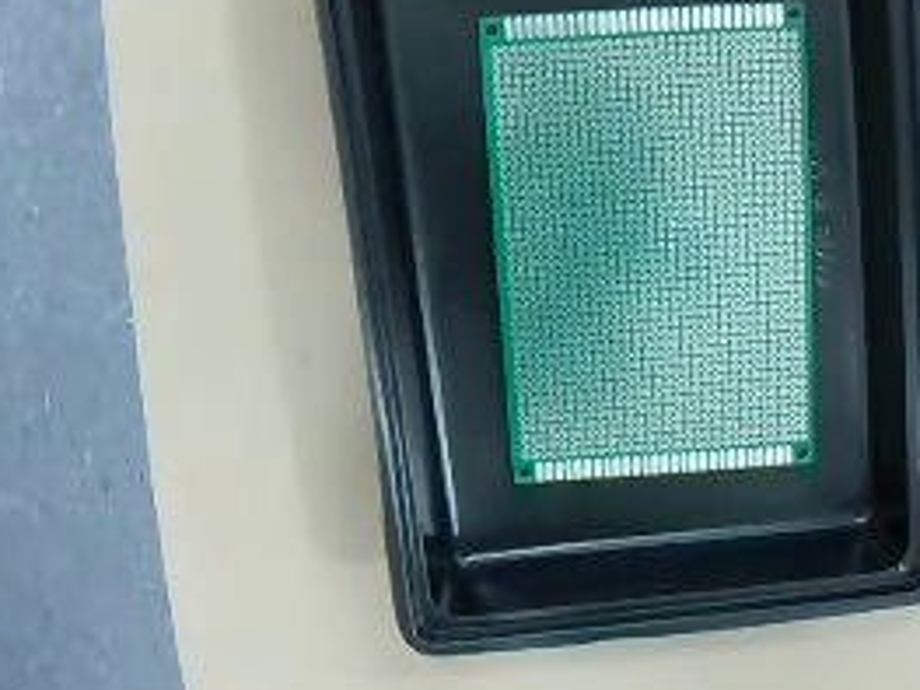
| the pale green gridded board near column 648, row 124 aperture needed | 8 cm |
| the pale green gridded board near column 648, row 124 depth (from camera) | 30 cm |
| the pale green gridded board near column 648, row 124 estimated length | 12 cm |
